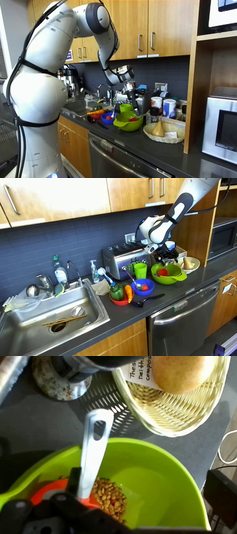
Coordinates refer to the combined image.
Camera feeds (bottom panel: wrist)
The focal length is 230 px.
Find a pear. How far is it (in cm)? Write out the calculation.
Pixel: (183, 371)
Edge pixels: (151, 367), (214, 367)
Span in pixels = 214 - 151 = 63 px
Actual span ~ 6.2 cm
Depth = focal length * actual span / span in pixels = 230 * 6.2 / 63 = 22.6 cm
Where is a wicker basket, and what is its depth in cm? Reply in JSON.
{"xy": [174, 433], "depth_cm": 23.5}
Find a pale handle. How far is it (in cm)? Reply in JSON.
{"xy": [96, 449], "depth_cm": 15.0}
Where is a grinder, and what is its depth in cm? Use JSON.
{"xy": [61, 374], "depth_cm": 19.1}
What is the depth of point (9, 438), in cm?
21.5
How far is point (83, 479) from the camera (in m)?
0.151
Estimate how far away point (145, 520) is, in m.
0.257
